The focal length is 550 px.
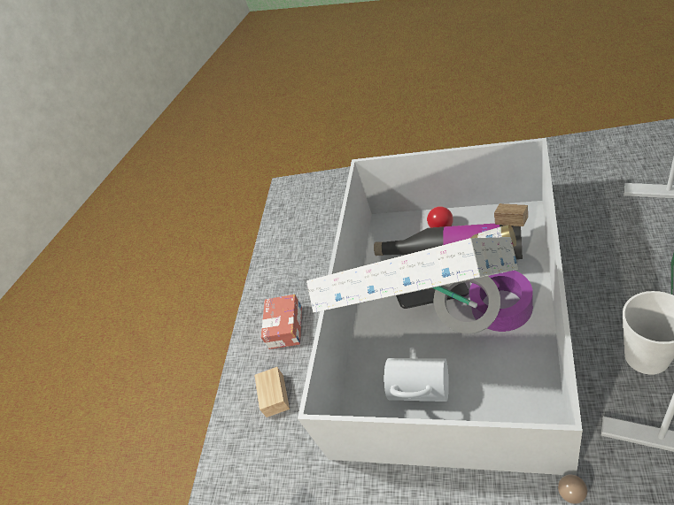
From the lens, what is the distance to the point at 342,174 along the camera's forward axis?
1.459 meters

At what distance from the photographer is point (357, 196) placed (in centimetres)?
121.2

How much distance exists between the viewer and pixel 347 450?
0.913m

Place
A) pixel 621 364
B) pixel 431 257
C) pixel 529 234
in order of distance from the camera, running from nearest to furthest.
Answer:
pixel 431 257 → pixel 621 364 → pixel 529 234

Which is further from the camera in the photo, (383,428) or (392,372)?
(392,372)

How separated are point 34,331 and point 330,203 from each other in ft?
5.918

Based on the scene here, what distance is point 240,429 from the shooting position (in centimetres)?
104.9

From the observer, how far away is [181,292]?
7.847 feet

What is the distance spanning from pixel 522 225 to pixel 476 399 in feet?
1.157

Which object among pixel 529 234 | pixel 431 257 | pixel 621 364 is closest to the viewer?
pixel 431 257

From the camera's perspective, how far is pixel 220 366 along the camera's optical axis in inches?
81.60

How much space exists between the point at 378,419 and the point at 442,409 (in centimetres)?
20.4

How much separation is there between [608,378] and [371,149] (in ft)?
6.267

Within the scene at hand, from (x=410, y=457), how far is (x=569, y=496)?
9.35 inches

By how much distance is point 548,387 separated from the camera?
3.075 feet

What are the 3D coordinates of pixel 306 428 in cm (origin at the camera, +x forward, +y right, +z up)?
(86.5, -4.7, -27.8)

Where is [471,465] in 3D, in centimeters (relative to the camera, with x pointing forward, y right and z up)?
(87.7, 21.5, -34.0)

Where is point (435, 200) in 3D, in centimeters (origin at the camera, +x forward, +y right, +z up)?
(126.0, 22.4, 11.9)

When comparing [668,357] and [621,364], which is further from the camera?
[621,364]

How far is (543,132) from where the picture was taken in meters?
2.425

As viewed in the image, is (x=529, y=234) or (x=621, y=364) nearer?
(x=621, y=364)

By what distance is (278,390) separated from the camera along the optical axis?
104.1 centimetres

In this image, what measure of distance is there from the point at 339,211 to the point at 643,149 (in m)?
0.700
